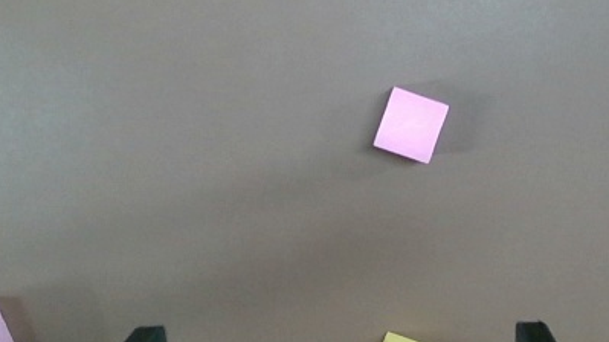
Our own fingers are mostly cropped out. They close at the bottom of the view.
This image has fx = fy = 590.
Prompt: To get my fingers lined up with the pale pink block located at [414, 116], which way and how far do I move sideways? Answer in a sentence.
Response: My estimate is 4.7 cm right.

Prompt: Teleop check — nudging the hand 90 cm forward, would it still be short of the pale pink block located at [414, 116]? Return a boolean.
Response: False

Prompt: How much should the hand move up or down, in its own frame, to line up with the pale pink block located at [414, 116]? Answer in a sentence.
Response: It's 1.2 cm up.

